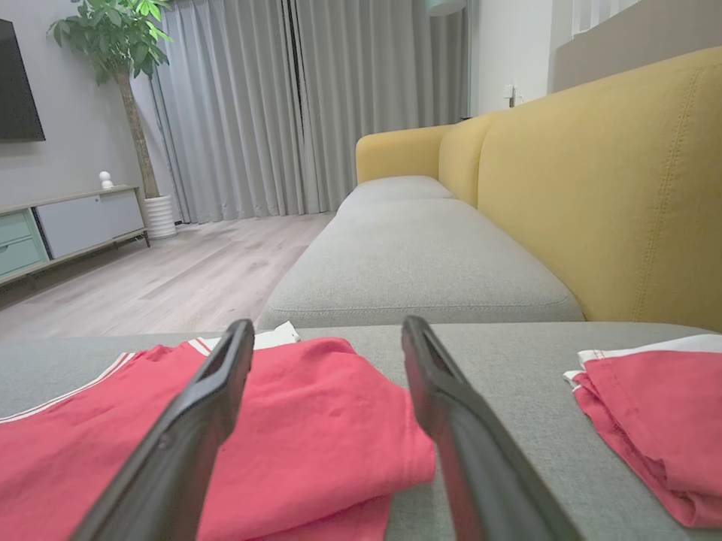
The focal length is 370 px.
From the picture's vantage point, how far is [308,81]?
3.523 meters

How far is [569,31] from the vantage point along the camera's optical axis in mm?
1567

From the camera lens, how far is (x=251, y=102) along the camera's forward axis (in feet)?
11.874

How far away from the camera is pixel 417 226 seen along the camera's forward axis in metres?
1.035

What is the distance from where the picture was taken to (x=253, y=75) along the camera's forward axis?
139.58 inches

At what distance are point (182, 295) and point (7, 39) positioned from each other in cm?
205.5

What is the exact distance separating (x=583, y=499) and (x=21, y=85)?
3270mm

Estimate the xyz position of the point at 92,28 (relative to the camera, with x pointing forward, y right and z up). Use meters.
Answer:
(2.623, -1.984, 1.806)

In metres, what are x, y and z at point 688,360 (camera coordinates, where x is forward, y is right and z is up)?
(0.295, 0.250, -0.069)

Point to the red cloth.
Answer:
(293, 421)

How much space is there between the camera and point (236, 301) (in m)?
1.622

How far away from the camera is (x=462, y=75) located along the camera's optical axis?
342.7 centimetres

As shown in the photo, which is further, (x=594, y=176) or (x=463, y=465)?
(x=594, y=176)

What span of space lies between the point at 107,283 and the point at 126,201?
95.4 centimetres

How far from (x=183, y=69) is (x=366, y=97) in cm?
181.8

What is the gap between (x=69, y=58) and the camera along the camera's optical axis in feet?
8.744

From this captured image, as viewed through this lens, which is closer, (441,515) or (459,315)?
(441,515)

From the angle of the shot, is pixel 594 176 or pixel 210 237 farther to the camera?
pixel 210 237
